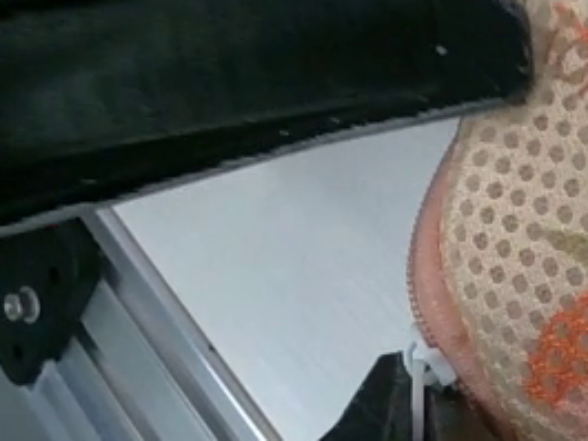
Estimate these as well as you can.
Input: Give me the depth of the surface at (x=191, y=18).
A) 12 cm
B) 22 cm
Output: A
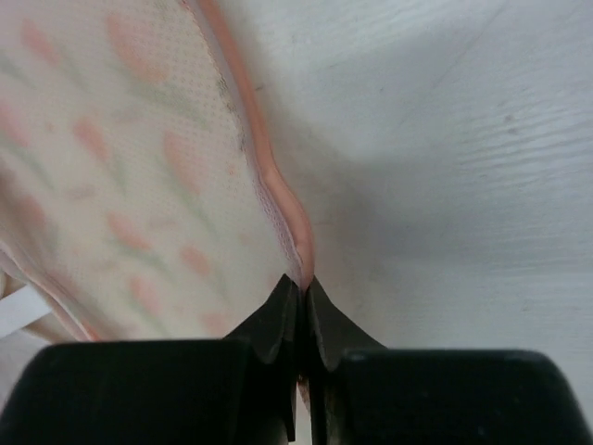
Input: Give me the depth of the surface at (x=545, y=45).
A) 47 cm
B) 23 cm
C) 12 cm
D) 6 cm
Output: C
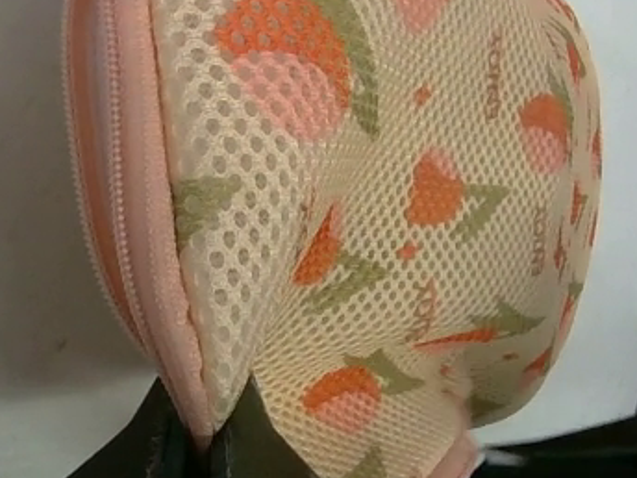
Input: Give me the depth of the surface at (x=478, y=154).
A) 18 cm
B) 9 cm
Output: A
